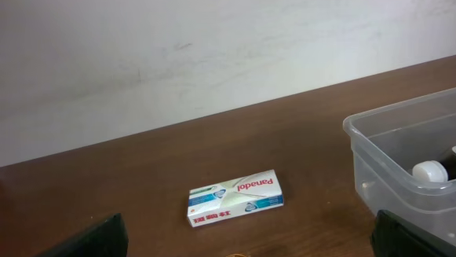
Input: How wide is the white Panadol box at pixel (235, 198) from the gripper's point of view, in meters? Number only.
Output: 0.049
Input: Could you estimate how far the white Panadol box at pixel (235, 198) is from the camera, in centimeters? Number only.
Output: 32.6
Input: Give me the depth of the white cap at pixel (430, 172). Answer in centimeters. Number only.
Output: 28.7
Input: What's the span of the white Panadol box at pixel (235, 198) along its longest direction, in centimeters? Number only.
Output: 12.2
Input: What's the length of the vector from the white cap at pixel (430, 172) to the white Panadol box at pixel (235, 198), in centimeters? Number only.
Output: 23.1
